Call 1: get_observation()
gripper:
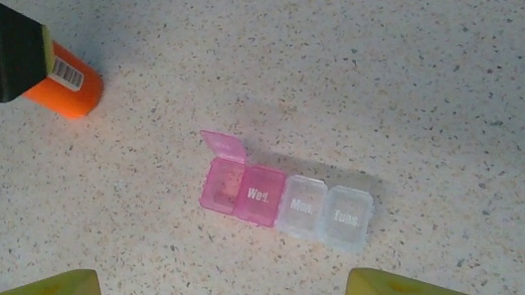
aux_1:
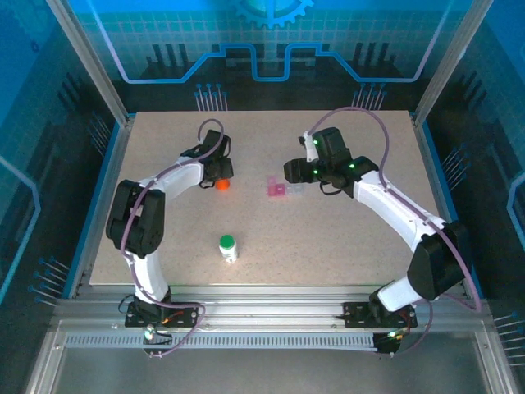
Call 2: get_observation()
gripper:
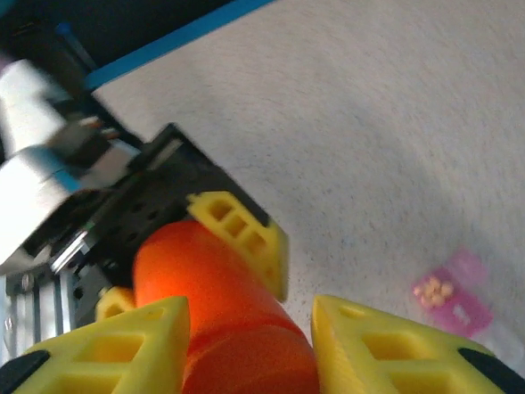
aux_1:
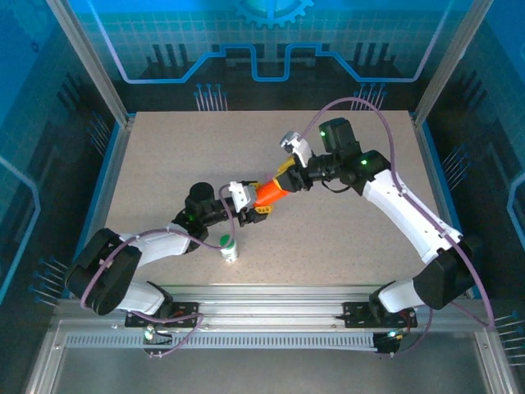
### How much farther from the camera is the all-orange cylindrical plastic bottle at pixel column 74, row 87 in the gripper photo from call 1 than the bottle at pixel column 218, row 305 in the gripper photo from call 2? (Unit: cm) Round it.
21 centimetres

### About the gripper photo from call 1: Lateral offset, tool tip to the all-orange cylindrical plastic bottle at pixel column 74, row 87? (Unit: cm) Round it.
left 12 centimetres

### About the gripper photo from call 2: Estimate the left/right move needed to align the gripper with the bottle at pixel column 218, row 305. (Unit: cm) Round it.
left 1 centimetre

